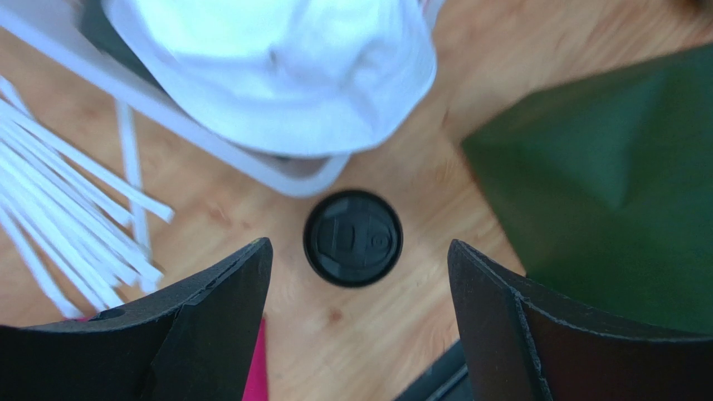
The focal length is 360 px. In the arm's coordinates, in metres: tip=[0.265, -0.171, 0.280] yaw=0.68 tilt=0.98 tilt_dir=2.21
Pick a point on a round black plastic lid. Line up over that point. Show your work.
Round black plastic lid: at (352, 229)
Going straight down, the gripper lands at: (349, 245)
Offset right in the image ≈ 0.002 m
Offset up in the image ≈ 0.014 m
Image right, in the arm's axes = (cos(yaw), sin(yaw)) = (cos(0.68), sin(0.68)) = (0.778, 0.629)
Image up, in the arm's axes = (-sin(yaw), cos(yaw)) = (-0.629, 0.778)
Move = offset right × image right + offset up × image up = 0.002 × (0.778, 0.629) + 0.014 × (-0.629, 0.778) = (-0.007, 0.012) m
New position = tip + move = (0.265, -0.171) + (-0.007, 0.012) = (0.258, -0.159) m
Distance to move = √((-0.007)² + 0.012²) = 0.014 m
Already lined up (within 0.02 m)? 0.014 < 0.02, so yes
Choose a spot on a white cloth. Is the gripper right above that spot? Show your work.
White cloth: at (301, 76)
Going straight down, the gripper lands at: (349, 245)
Offset right in the image ≈ -0.036 m
Offset up in the image ≈ 0.114 m
Image right, in the arm's axes = (cos(yaw), sin(yaw)) = (cos(0.68), sin(0.68)) = (0.778, 0.629)
Image up, in the arm's axes = (-sin(yaw), cos(yaw)) = (-0.629, 0.778)
Move = offset right × image right + offset up × image up = -0.036 × (0.778, 0.629) + 0.114 × (-0.629, 0.778) = (-0.100, 0.066) m
New position = tip + move = (0.265, -0.171) + (-0.100, 0.066) = (0.165, -0.105) m
Distance to move = √((-0.100)² + 0.066²) = 0.120 m
Lined up (within 0.02 m)? 0.120 ≥ 0.02, so no
